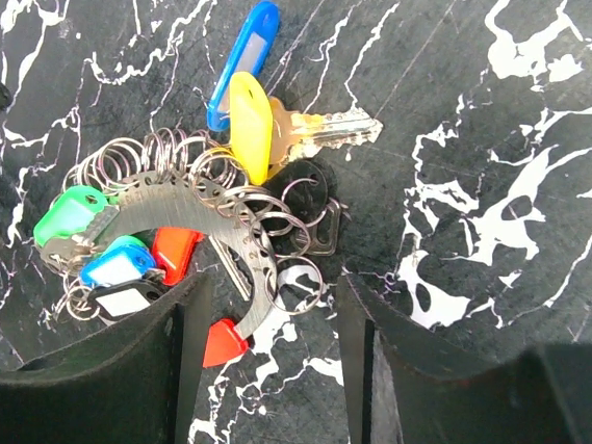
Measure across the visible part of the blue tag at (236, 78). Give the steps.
True size: about 5.0 cm
Edge pixels: (213, 130), (272, 2)
Size in pixels = sqrt((272 - 213)^2 + (130 - 2)^2) = 141 px
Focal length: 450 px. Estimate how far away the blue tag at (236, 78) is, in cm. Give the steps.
Distance from the camera = focal length * true size / size in pixels = 450 * 5.0 / 141 = 16.0 cm
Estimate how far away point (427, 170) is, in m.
0.149
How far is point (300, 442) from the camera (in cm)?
19.6
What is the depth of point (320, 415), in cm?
18.8
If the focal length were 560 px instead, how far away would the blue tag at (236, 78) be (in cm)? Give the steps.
Distance from the camera = focal length * true size / size in pixels = 560 * 5.0 / 141 = 19.9 cm
